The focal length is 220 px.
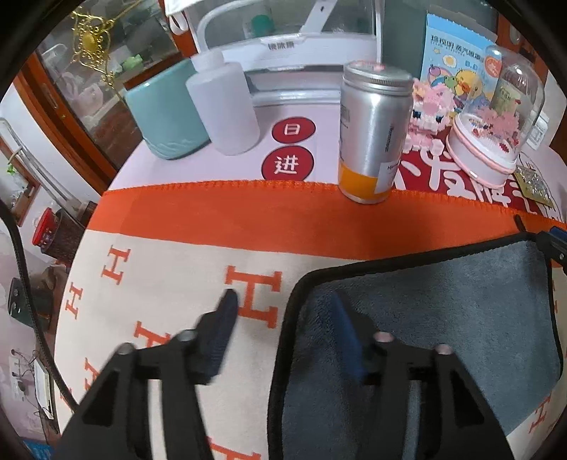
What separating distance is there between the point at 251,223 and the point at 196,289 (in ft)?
0.244

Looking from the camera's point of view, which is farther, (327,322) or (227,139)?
(227,139)

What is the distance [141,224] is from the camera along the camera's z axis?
0.217 metres

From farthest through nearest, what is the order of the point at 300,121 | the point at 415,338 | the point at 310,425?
the point at 300,121 > the point at 415,338 > the point at 310,425

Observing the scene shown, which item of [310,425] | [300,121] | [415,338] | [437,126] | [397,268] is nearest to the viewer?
[310,425]

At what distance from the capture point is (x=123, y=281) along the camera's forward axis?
185 millimetres

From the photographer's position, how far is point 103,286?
0.186 metres

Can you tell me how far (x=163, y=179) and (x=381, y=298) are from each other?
27.6 cm

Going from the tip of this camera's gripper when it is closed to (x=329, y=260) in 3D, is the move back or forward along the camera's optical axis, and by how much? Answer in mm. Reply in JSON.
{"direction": "forward", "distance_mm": 33}

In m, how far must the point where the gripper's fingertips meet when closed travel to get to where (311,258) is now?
0.048

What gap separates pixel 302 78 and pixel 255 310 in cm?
30.5

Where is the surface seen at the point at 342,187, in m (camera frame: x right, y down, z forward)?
(0.053, -0.047, 0.185)

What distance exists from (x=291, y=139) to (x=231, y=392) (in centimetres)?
26.1

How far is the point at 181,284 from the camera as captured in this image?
0.569ft

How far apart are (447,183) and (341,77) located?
19.8cm

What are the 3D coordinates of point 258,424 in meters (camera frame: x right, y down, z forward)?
(-0.016, 0.130, 0.113)

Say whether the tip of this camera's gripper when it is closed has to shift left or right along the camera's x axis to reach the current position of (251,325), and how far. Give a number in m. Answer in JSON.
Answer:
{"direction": "left", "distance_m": 0.022}

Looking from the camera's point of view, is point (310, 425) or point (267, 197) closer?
point (310, 425)

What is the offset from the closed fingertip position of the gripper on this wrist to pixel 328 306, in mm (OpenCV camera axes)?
(30, 8, 2)

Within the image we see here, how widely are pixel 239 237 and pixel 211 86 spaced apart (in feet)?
0.497

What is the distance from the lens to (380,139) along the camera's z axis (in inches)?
4.93

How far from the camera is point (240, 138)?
9.01 inches

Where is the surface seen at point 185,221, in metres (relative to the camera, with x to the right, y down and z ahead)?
(-0.097, -0.019, 0.206)

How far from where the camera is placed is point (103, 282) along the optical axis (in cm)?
18.9

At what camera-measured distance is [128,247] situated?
0.672ft

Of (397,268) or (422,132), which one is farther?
(422,132)

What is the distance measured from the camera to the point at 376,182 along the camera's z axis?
15.7cm
